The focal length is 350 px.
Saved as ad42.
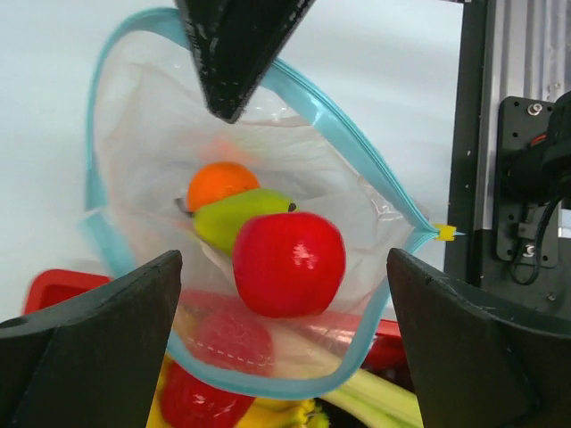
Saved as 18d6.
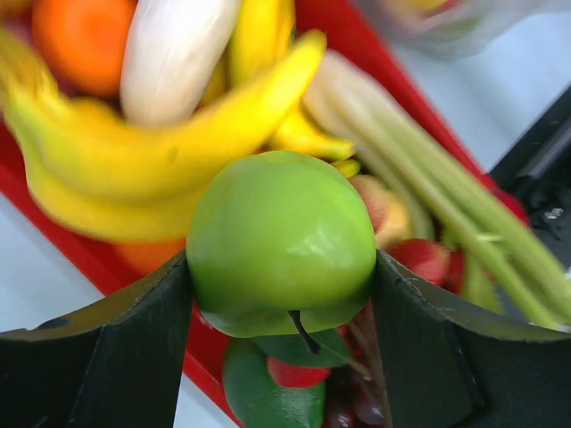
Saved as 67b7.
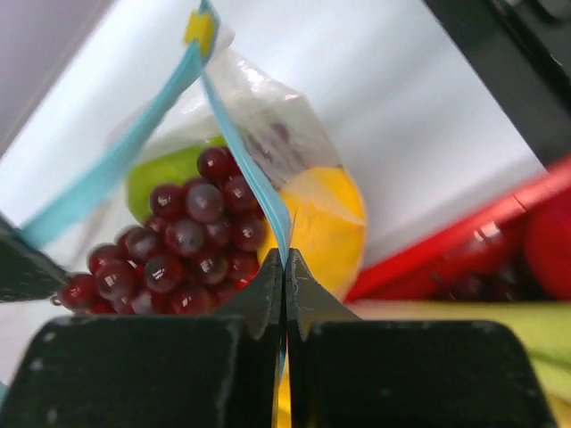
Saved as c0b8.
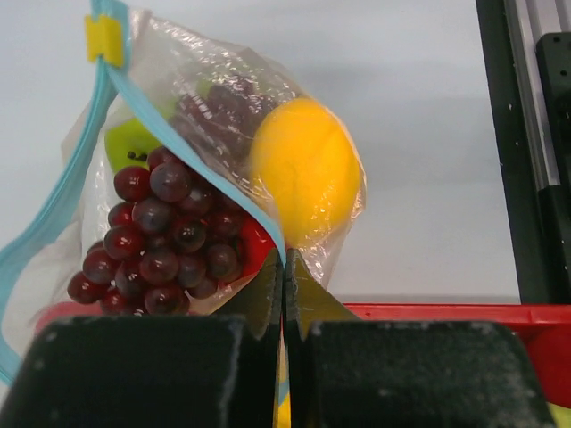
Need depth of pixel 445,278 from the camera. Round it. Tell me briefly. 32 cm.
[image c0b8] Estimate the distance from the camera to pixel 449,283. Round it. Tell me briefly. Maybe 32 cm.
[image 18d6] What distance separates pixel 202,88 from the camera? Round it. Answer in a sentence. Its depth is about 24 cm.
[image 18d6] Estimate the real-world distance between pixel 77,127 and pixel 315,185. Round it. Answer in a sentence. It's about 14 cm.
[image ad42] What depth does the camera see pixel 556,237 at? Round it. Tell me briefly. Somewhere near 38 cm.
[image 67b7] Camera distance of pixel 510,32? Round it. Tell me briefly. Approximately 27 cm.
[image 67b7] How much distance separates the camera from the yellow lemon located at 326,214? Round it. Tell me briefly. Approximately 21 cm.
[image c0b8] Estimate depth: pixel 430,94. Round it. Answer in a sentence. That's 37 cm.
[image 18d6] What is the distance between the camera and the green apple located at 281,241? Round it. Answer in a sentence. The green apple located at 281,241 sits about 11 cm away.
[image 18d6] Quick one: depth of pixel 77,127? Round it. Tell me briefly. About 19 cm.
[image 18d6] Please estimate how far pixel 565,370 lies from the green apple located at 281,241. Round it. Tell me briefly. Around 8 cm, point to point.
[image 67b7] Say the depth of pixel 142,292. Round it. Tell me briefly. Around 17 cm.
